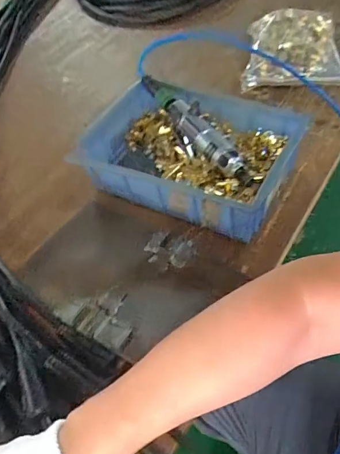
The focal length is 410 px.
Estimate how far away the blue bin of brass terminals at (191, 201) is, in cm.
61.0
